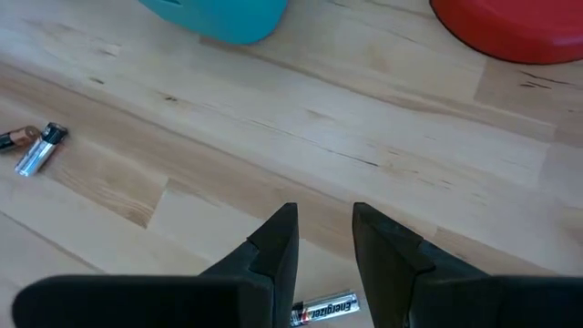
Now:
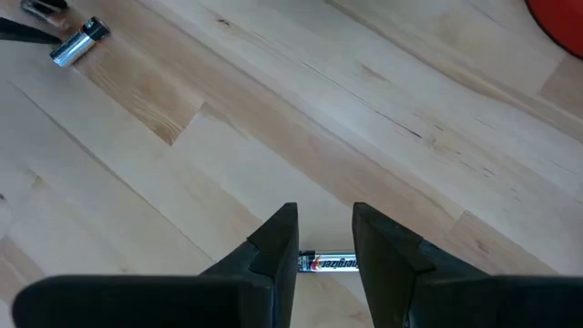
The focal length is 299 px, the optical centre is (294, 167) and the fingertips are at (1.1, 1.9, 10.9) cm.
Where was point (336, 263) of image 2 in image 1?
[325, 311]
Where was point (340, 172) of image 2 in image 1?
[310, 218]
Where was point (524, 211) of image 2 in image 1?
[493, 215]
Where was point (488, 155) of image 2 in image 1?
[444, 167]
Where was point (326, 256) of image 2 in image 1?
[314, 306]
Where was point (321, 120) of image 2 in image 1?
[282, 172]
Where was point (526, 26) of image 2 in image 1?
[445, 40]
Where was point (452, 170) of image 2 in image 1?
[414, 190]
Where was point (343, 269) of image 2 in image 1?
[332, 314]
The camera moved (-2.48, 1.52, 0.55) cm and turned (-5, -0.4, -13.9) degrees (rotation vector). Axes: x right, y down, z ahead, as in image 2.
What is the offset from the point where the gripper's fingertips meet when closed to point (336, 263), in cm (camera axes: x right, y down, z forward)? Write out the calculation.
In image 1: (325, 311)
Lens distortion: small
With the camera's turn undone = (325, 311) rotated by (5, 0.4, 13.9) degrees = (295, 284)
Disparity in x = 295 - 336 = -41 px
Pixels from centre = 295 - 294 = 1 px
Depth = (focal length * move right - pixels from centre * move ahead) / disparity = (299 * (-2.48) - 1 * 0.55) / (-41) = (-741.52 - 0.55) / (-41) = -742.07 / (-41) = 18.1 cm
Right of the camera = (x - centre x) * depth / focal length = (336 - 294) * 18.1 / 299 = 2.5 cm
Down from the camera = (y - centre y) * depth / focal length = (263 - 167) * 18.1 / 299 = 5.8 cm
Offset = (right, down, depth) - fingertips = (2.5, 5.8, 18.1) - (1.1, 1.9, 10.9) = (1.4, 3.9, 7.2) cm
Would the fingertips close on that exact spot? no
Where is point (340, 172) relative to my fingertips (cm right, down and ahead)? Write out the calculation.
In image 1: (310, 218)
Lens distortion: small
With the camera's turn undone = (310, 218) rotated by (5, 0.4, 13.9) degrees = (302, 194)
Disparity in x = 302 - 340 = -38 px
Pixels from centre = 302 - 294 = 8 px
Depth = (focal length * move right - pixels from centre * move ahead) / disparity = (299 * (-2.48) - 8 * 0.55) / (-38) = (-741.52 - 4.4) / (-38) = -745.92 / (-38) = 19.6 cm
Right of the camera = (x - centre x) * depth / focal length = (340 - 294) * 19.6 / 299 = 3.0 cm
Down from the camera = (y - centre y) * depth / focal length = (172 - 167) * 19.6 / 299 = 0.3 cm
Offset = (right, down, depth) - fingertips = (3.0, 0.3, 19.6) - (1.1, 1.9, 10.9) = (1.9, -1.6, 8.7) cm
Would the fingertips close on that exact spot? no
